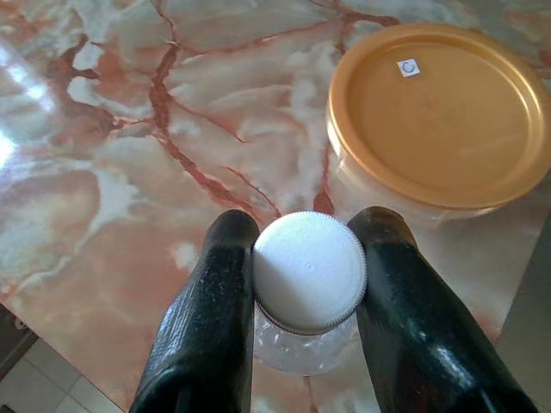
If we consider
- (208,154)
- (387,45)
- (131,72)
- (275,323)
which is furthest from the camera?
(131,72)

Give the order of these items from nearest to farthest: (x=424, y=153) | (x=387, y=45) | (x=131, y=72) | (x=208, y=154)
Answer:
(x=424, y=153) → (x=387, y=45) → (x=208, y=154) → (x=131, y=72)

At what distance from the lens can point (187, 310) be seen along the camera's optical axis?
0.201ft

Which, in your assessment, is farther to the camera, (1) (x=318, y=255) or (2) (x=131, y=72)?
(2) (x=131, y=72)

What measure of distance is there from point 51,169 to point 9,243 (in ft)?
0.190

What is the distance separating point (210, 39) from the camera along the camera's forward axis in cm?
30.3

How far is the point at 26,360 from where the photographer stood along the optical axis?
2.892ft

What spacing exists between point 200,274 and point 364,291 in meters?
0.036

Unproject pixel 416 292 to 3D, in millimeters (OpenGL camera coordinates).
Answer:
(26, -17, -65)

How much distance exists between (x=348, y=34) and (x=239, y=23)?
3.81 inches

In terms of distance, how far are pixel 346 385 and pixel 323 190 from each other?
123mm

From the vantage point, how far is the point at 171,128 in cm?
26.5

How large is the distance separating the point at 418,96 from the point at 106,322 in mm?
234

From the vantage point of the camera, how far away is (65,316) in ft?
0.694

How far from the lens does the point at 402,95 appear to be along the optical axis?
0.691 ft

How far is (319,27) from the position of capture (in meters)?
0.307

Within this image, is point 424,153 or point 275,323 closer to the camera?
point 275,323

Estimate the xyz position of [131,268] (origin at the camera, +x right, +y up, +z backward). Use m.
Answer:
(-0.094, -0.041, -0.223)

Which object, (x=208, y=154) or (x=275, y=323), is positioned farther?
(x=208, y=154)

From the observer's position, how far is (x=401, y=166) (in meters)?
0.188

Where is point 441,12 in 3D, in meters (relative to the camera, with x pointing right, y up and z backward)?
(0.149, 0.174, -0.314)

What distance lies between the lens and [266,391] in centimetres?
19.4

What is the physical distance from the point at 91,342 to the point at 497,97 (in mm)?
285
